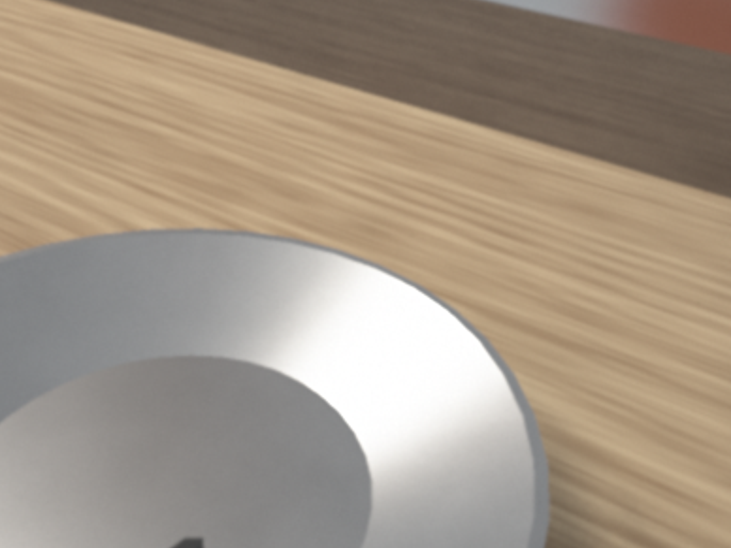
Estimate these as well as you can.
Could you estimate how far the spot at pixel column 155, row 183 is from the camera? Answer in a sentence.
That's 29.7 cm.
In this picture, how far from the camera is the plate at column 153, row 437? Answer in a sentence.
The camera is 17.9 cm from the plate at column 153, row 437.
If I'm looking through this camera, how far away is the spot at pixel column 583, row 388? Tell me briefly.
Somewhere near 20.9 cm.
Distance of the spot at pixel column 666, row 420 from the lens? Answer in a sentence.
It's roughly 19.9 cm from the lens.
